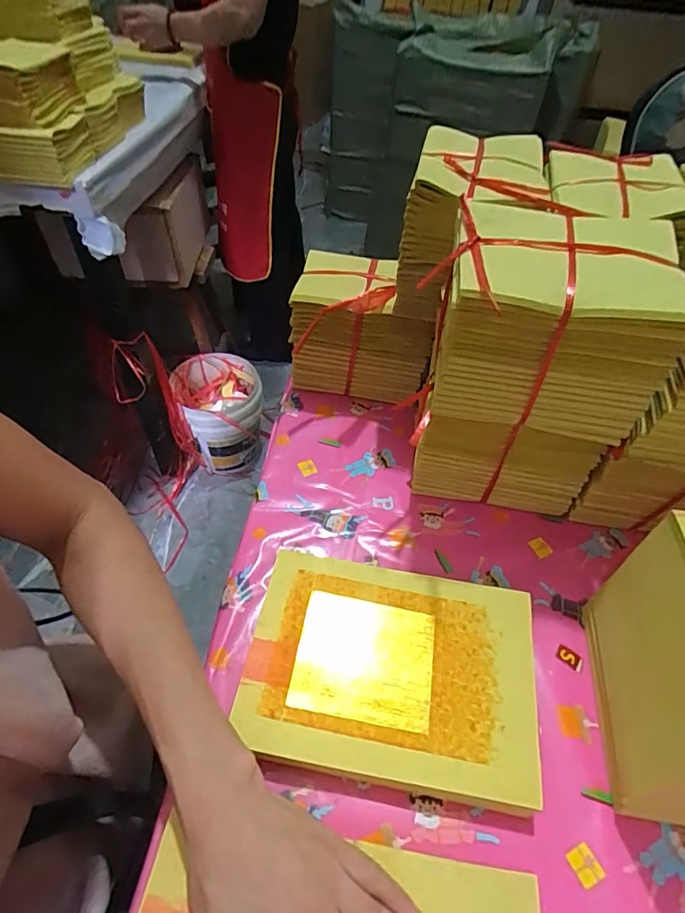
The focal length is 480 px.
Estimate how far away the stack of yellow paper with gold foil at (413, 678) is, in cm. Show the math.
Endpoints: (235, 694), (541, 759)
Real size ≈ 25.8 cm
Size in pixels = √((541 − 235)² + (759 − 694)²) = 313 px
Depth = focal length × real size ÷ size in pixels = 480 × 25.8 ÷ 313 = 39.6 cm
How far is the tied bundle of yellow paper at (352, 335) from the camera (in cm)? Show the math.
Endpoints: (362, 257), (362, 400)
Real size ≈ 17.8 cm
Size in pixels = 400 − 257 = 143 px
Depth = focal length × real size ÷ size in pixels = 480 × 17.8 ÷ 143 = 59.7 cm
